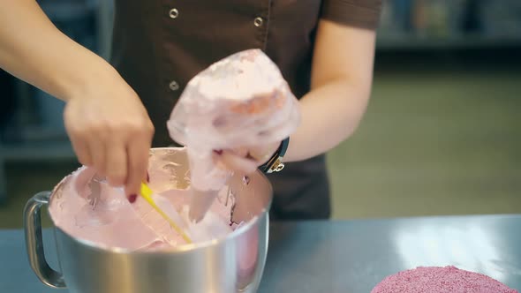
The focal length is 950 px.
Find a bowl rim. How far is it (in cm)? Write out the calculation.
Pixel: (177, 247)
Edges: (54, 228), (268, 219)
Apparent size = √((268 − 54)² + (228 − 219)²) = 214 px
Actual size ≈ 20.4 cm
Depth = focal length × actual size / apparent size = 950 × 20.4 / 214 = 90.6 cm
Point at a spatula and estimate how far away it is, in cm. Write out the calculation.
Pixel: (165, 216)
Edges: (141, 183), (190, 243)
Apparent size = √((190 − 141)² + (243 − 183)²) = 77 px
Actual size ≈ 8.2 cm
Depth = focal length × actual size / apparent size = 950 × 8.2 / 77 = 101.2 cm
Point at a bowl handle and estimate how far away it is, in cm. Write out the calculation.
Pixel: (38, 242)
Edges: (31, 199), (47, 285)
Apparent size = √((47 − 31)² + (285 − 199)²) = 87 px
Actual size ≈ 9.6 cm
Depth = focal length × actual size / apparent size = 950 × 9.6 / 87 = 104.8 cm
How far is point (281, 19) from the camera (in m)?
1.35
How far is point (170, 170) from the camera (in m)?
1.11
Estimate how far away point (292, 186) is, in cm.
146.1
